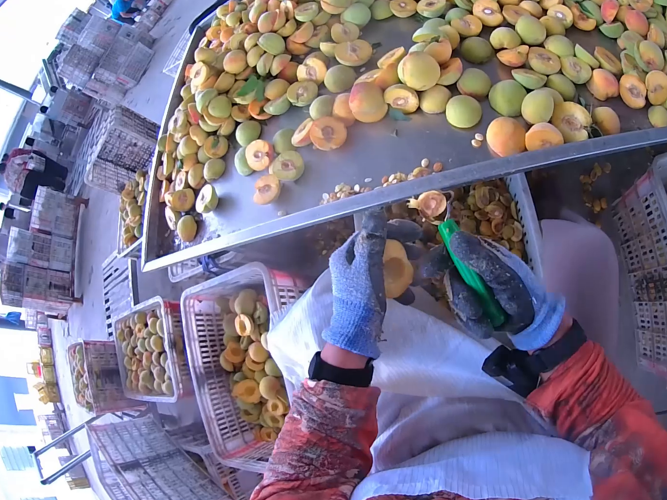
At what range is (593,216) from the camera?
0.582m

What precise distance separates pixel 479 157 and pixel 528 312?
268mm

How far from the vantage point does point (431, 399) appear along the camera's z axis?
368mm

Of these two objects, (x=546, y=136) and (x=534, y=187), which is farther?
(x=534, y=187)

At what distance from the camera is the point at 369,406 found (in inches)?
11.60

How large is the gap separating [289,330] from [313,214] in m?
0.186

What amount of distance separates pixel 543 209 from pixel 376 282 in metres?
0.645

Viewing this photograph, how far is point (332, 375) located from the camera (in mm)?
269

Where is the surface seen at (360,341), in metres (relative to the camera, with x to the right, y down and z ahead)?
(0.024, 0.083, 0.260)

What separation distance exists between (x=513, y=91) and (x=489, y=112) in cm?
5.7

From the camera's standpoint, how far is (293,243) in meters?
0.949

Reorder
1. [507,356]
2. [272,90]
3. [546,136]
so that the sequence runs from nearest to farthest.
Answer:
[507,356], [546,136], [272,90]

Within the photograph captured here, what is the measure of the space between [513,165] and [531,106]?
109 mm

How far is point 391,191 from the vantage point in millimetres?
389

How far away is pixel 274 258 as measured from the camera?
953mm

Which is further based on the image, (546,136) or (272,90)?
(272,90)

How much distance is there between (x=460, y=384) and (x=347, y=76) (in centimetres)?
56.7

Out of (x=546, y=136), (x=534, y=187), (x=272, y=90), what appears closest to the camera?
(x=546, y=136)

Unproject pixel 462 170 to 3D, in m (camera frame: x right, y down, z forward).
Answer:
(0.168, -0.104, 0.352)

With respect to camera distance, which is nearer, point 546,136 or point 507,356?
point 507,356

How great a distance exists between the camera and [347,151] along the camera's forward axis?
1.667ft

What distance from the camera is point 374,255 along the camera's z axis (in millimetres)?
259

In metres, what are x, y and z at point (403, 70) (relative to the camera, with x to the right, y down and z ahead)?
(0.106, -0.278, 0.388)
